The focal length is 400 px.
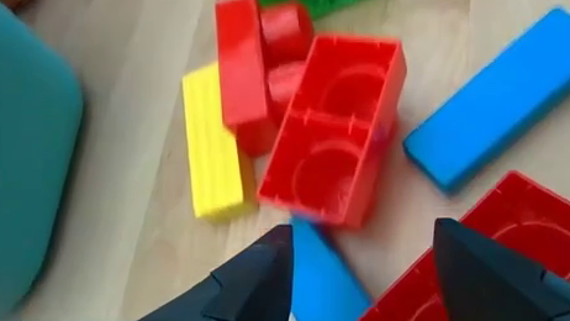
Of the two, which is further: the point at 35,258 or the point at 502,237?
the point at 35,258

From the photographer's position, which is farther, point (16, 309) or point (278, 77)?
point (16, 309)

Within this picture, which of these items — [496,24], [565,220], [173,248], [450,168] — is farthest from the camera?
[173,248]

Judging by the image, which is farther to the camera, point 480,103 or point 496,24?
point 496,24

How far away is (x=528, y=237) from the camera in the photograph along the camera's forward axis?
0.11 metres

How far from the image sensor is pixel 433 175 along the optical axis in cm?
13.2

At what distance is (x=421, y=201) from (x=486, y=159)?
0.090 ft

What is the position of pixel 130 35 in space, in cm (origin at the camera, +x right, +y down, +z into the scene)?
(-9.1, -7.4, 24.8)

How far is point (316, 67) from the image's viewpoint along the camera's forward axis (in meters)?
0.14

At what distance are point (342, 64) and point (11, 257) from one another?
0.560 ft

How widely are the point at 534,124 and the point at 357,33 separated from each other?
0.09 metres

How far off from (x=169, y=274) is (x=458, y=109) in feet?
0.45

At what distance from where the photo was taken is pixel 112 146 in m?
0.22

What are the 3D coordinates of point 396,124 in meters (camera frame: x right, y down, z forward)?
(0.045, -0.015, 0.159)

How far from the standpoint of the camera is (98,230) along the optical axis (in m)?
0.20

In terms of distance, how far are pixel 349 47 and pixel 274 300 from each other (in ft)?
0.30

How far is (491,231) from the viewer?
117mm

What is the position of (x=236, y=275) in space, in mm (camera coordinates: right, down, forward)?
(-9, 21, 74)

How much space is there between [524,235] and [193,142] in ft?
0.44

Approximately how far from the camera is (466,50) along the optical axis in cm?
15.8

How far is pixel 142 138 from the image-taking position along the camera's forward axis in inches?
8.43

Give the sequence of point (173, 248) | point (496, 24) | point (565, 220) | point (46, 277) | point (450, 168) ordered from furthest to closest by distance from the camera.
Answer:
point (46, 277)
point (173, 248)
point (496, 24)
point (450, 168)
point (565, 220)

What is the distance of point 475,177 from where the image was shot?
13.9cm
